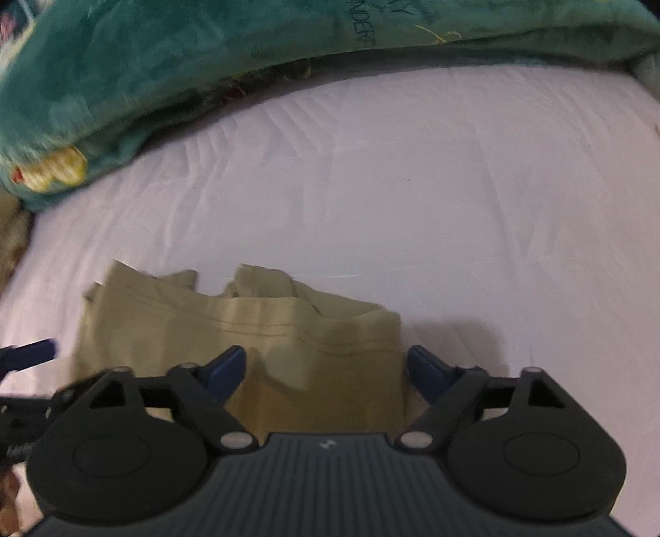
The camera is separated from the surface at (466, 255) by 0.171 meters.
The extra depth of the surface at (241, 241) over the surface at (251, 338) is 0.079 meters.
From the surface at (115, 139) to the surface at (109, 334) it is 0.341 meters.
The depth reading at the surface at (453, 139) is 0.228 meters.
